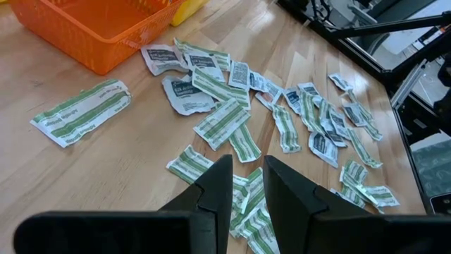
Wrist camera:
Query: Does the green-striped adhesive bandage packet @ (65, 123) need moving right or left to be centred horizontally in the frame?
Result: Right.
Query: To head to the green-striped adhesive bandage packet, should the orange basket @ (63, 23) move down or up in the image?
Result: Down.
